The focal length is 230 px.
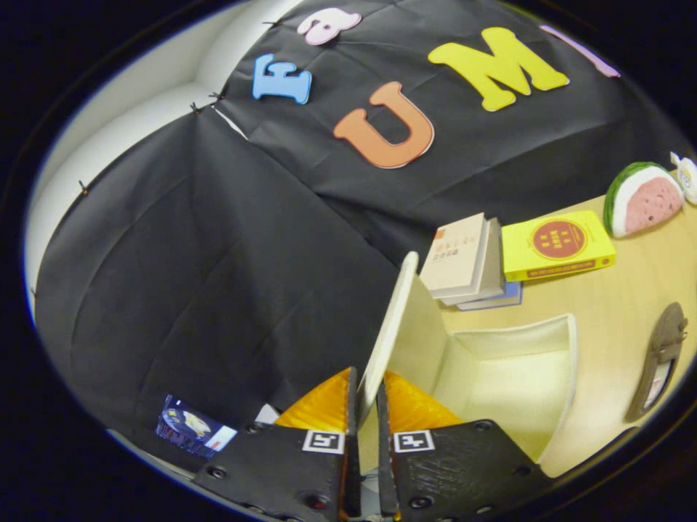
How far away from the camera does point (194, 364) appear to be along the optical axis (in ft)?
2.244

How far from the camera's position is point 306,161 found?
907 mm

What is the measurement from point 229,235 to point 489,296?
90.1cm

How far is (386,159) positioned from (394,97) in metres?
0.280

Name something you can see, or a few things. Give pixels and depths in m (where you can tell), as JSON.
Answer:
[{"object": "pale wood-look tabletop", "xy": [621, 312]}, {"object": "black cloth wall", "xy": [208, 239], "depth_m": 0.791}, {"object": "storage box", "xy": [520, 377], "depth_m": 0.272}]

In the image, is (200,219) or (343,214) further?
(343,214)

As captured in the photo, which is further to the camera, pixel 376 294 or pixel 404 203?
pixel 376 294

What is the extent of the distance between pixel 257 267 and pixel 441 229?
69.6 centimetres

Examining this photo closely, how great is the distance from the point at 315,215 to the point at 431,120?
2.099 ft

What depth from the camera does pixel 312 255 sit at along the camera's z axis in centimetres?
96.7

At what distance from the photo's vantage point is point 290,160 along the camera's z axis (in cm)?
92.6

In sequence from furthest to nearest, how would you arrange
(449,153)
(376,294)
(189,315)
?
(376,294) → (189,315) → (449,153)

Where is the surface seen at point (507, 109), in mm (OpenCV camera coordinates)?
(447, -527, 416)

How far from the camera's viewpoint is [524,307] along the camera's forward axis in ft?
1.348

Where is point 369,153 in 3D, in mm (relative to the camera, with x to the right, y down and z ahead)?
(70, -464, 790)

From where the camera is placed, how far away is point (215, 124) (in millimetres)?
803

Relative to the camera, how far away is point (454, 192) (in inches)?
28.95

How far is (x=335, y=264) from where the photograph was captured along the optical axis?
99.9 cm
